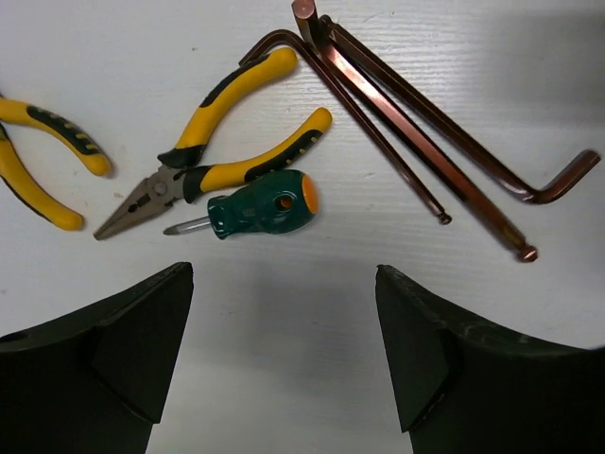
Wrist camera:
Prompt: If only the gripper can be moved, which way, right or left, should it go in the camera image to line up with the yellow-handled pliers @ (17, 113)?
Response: Left

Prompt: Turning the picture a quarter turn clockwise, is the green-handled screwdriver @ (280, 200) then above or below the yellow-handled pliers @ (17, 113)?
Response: Below

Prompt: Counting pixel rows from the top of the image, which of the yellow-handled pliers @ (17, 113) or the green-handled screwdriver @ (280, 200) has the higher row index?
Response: The green-handled screwdriver

